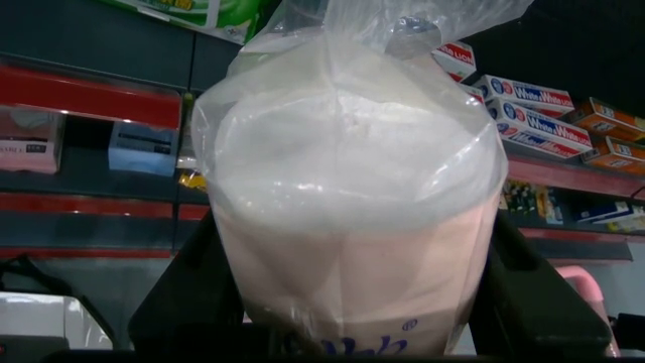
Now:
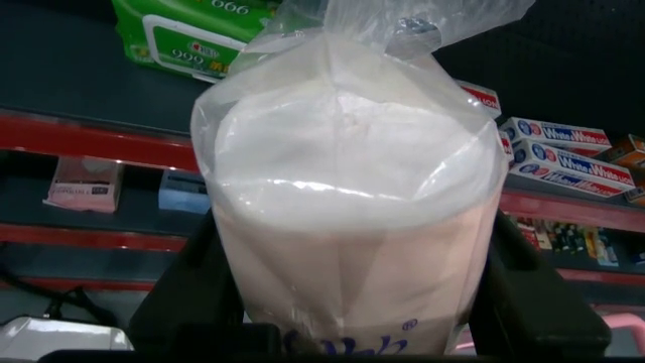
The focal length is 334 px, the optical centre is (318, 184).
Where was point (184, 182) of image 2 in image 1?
[138, 139]
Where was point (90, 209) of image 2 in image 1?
[26, 169]
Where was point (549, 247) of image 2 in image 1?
[505, 207]
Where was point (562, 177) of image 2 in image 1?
[529, 138]
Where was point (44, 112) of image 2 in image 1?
out of view
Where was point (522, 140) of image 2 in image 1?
[494, 99]
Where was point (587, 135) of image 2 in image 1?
[553, 96]
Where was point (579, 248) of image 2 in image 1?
[531, 208]
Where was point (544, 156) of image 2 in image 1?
[514, 116]
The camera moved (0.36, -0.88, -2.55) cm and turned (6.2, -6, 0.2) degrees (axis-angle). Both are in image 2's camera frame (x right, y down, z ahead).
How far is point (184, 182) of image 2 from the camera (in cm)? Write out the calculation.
Match in image 1: (138, 139)
Lens distortion: small
Without the rotation = (138, 139) rotated by (-6.2, 6, -0.2) degrees = (182, 177)
Shift in y = 177 - 182 = -5 px, too small to triangulate
Estimated depth: about 71.4 cm
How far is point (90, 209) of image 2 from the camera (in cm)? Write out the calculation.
Match in image 1: (26, 169)
Lens distortion: small
Without the rotation = (26, 169) rotated by (-6.2, 6, -0.2) degrees = (82, 206)
Shift in x = 82 - 90 = -8 px, too small to triangulate
Estimated depth: about 66.6 cm
